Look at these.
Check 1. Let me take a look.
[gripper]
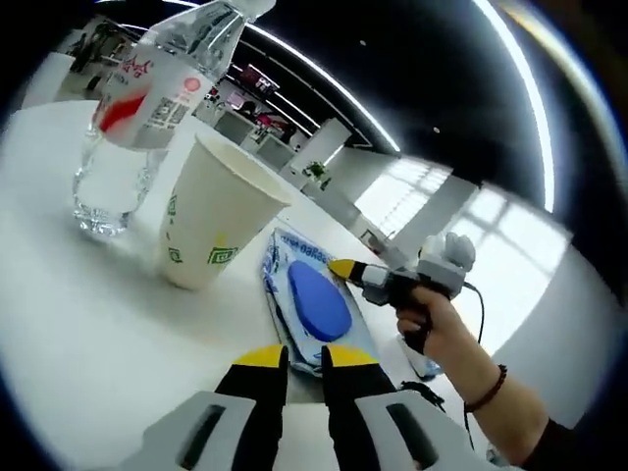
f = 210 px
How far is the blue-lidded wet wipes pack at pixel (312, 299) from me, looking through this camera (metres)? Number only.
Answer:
0.18
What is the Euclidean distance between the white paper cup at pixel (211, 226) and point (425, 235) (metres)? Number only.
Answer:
3.25
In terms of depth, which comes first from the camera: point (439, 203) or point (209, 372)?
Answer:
point (209, 372)
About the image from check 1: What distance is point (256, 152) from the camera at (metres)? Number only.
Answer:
2.22
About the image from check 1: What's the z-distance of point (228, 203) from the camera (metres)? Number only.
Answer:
0.09
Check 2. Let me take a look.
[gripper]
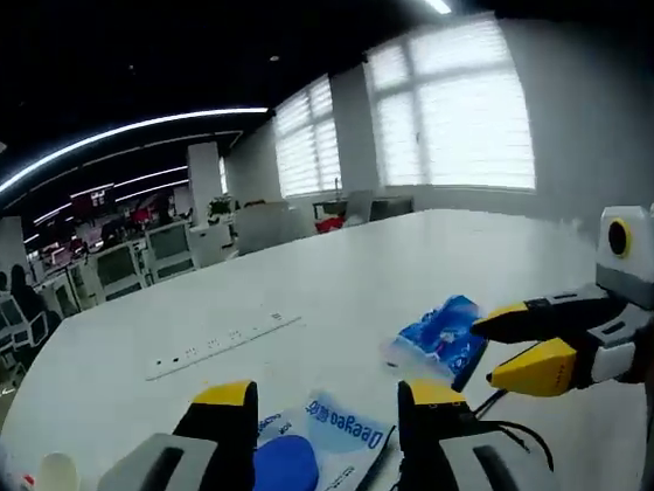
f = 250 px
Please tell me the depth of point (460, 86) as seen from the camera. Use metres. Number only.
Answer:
1.66
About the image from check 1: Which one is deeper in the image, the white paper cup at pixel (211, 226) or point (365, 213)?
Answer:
point (365, 213)
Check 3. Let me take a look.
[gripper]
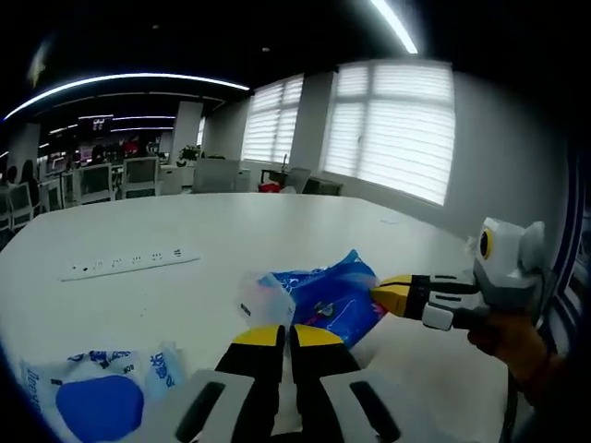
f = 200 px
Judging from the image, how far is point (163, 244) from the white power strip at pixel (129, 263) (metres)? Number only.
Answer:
0.10
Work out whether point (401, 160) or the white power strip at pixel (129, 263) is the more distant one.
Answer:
point (401, 160)
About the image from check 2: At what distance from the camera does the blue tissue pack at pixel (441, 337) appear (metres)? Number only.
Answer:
0.24
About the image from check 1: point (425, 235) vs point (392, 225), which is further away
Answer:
point (392, 225)
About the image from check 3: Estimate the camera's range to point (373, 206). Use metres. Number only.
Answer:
1.40
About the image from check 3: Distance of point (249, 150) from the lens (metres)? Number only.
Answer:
4.14
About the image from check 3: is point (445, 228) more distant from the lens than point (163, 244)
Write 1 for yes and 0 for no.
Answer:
1
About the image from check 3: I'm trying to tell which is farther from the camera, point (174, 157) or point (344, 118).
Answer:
point (174, 157)
